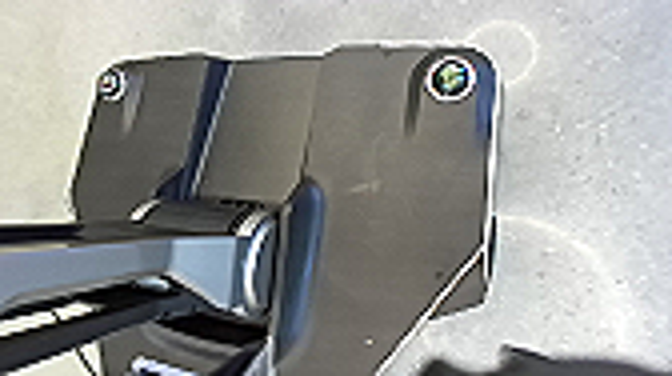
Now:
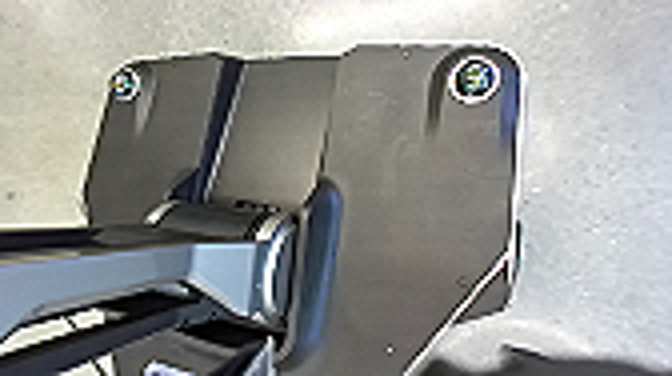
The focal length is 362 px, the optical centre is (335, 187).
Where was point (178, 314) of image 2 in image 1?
[158, 306]
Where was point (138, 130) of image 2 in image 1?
[125, 129]
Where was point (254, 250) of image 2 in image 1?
[233, 245]
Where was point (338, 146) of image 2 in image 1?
[320, 144]
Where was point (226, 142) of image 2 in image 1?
[210, 142]
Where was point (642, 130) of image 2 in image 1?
[618, 127]
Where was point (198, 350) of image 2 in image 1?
[183, 344]
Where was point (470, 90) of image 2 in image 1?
[446, 89]
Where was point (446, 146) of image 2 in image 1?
[424, 143]
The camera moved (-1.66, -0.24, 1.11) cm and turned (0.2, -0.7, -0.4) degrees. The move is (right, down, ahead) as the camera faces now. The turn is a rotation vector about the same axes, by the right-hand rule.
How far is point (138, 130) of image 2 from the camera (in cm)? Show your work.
Match in image 1: (125, 129)
Lens distortion: small
Corrected for the turn = (125, 129) rotated by (-0.2, 0.7, 0.4) degrees = (131, 129)
Shift in x = 131 − 138 = -7 px, too small to triangulate
Depth ≈ 58.1 cm
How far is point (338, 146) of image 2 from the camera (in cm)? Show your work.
Match in image 1: (320, 144)
Lens distortion: small
Corrected for the turn = (320, 144) rotated by (-0.2, 0.7, 0.4) degrees = (325, 145)
Shift in x = 325 − 338 = -13 px
Pixels from centre = 325 − 335 = -10 px
Depth = (focal length × move right − pixels from centre × move ahead) ÷ shift = (362 × (-1.66) − (-10) × 1.11) ÷ (-13) = (-600.92 − (-11.1)) ÷ (-13) = -589.82 ÷ (-13) = 45.4 cm
